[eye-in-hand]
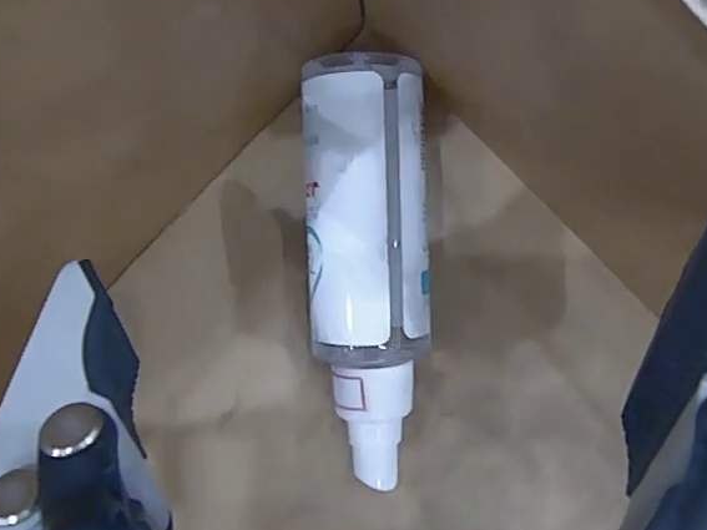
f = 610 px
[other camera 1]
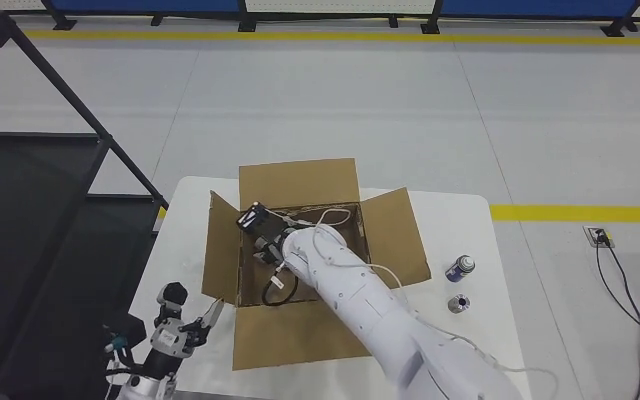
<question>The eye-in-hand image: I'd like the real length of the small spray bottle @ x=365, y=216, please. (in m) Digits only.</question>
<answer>0.142</answer>
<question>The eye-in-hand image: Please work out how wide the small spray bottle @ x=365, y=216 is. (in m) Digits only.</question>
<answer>0.037</answer>
